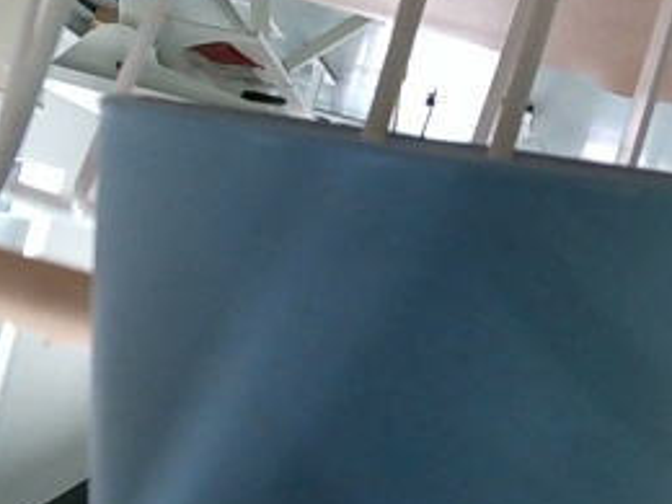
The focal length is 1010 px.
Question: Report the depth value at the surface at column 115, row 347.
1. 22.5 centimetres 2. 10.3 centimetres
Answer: 2

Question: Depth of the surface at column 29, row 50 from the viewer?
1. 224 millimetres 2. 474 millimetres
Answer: 1

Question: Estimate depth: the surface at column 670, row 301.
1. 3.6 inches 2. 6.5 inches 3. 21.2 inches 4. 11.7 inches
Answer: 1

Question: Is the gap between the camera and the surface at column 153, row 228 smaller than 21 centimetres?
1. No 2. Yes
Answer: 2

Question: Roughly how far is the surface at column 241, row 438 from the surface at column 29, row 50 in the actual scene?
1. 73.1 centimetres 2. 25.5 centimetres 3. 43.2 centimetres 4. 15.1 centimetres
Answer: 4

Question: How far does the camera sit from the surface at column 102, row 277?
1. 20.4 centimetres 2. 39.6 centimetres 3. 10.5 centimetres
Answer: 3

